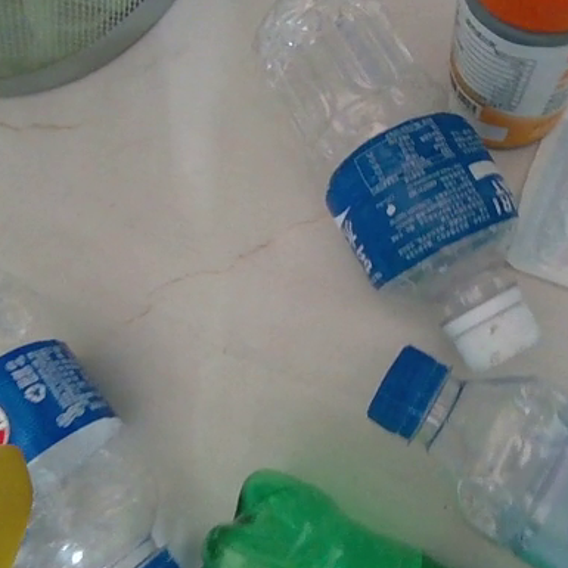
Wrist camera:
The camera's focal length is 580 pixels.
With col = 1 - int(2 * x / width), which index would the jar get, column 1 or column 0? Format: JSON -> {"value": "column 0"}
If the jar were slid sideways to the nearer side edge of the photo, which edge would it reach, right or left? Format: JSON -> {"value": "right"}
